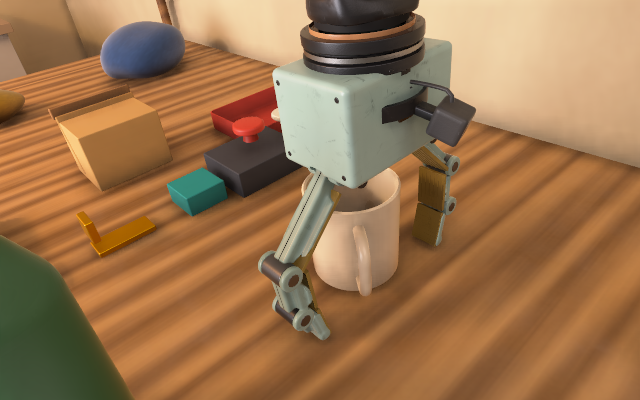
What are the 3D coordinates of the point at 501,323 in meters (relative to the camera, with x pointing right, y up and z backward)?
(0.165, -0.113, -0.403)

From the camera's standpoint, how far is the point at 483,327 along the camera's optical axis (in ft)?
1.32

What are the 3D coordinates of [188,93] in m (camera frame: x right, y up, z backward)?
(-0.292, 0.237, -0.983)

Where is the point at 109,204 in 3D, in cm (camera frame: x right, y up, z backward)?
(-30.2, -0.6, -63.5)

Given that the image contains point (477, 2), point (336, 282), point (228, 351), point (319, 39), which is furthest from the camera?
point (477, 2)

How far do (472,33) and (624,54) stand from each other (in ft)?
0.68

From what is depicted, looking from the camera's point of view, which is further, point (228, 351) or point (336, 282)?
point (336, 282)

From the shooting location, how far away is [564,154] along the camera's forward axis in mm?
627

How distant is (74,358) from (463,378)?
28.6 cm

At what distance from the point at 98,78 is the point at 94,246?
76.1cm

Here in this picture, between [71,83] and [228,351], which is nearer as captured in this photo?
[228,351]

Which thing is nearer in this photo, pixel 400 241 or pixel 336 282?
pixel 336 282

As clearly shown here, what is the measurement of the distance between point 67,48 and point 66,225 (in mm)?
2020

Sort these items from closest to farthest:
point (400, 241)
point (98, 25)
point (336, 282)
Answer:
1. point (336, 282)
2. point (400, 241)
3. point (98, 25)

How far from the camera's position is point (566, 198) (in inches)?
21.42

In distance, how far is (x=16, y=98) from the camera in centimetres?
94.4

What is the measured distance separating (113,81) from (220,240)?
77.2 cm

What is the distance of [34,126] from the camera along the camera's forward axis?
2.988 feet

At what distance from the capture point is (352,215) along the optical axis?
0.39 meters

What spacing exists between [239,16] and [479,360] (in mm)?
1003

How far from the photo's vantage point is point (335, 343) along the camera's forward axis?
0.40m

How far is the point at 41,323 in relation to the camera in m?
0.23

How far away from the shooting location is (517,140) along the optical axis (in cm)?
67.2
